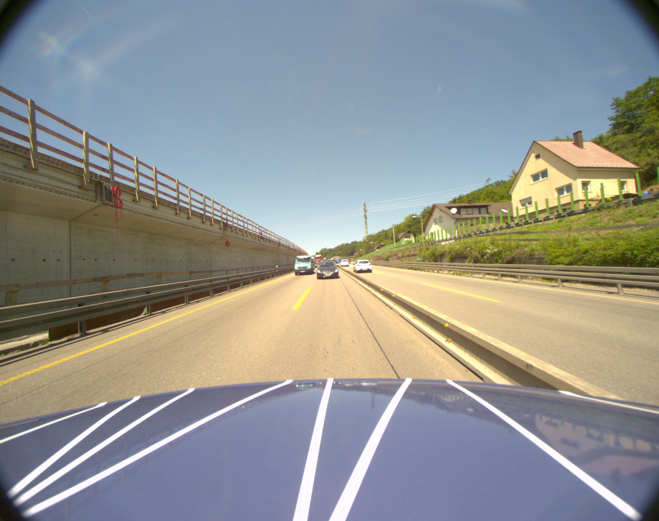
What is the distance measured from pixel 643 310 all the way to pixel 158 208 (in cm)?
1815

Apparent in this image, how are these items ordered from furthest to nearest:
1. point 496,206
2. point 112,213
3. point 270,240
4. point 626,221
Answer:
point 496,206
point 270,240
point 626,221
point 112,213

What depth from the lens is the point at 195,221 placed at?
47.8ft

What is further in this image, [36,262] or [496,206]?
[496,206]

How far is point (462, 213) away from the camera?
43069 mm

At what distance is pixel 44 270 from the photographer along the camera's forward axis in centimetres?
761

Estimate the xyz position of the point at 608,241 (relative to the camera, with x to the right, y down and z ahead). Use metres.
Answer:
(11.39, -0.87, 9.49)

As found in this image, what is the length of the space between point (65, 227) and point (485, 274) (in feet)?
65.2

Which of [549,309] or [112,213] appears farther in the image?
[112,213]

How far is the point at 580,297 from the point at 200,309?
13898mm

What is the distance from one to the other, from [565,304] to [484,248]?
1063cm

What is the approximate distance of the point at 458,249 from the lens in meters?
19.6

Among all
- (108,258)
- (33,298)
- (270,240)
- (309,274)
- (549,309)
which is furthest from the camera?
(270,240)

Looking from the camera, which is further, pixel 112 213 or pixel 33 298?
pixel 112 213

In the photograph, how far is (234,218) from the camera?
20569 mm

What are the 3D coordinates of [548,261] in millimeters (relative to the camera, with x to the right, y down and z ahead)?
(11200, -57, 11894)

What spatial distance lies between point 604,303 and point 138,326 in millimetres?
13934

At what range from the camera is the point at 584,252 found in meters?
10.3

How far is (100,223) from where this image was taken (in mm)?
9229

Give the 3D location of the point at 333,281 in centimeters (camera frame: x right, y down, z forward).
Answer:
(18, 139, 1748)

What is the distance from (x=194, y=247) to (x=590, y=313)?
1920 cm

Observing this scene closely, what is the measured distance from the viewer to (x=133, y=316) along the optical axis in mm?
7602

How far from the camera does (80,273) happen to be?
28.4ft
